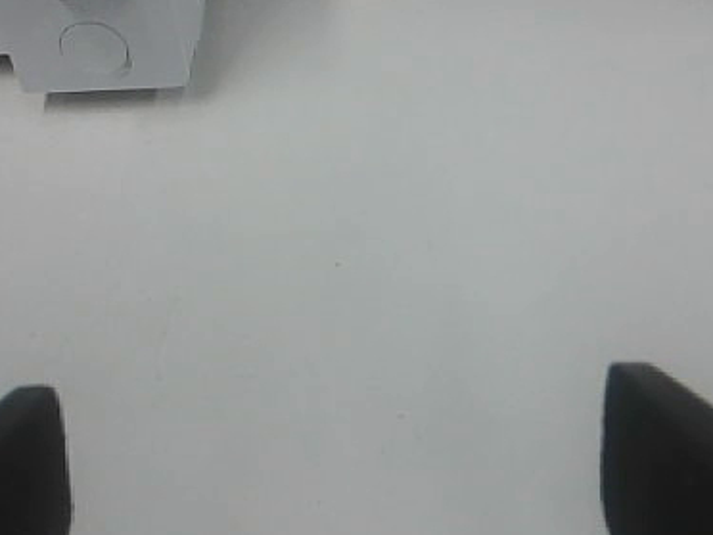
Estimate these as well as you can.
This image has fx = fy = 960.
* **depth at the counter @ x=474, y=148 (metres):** 0.51
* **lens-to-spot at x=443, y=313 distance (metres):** 0.44
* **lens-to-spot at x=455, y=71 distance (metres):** 0.55
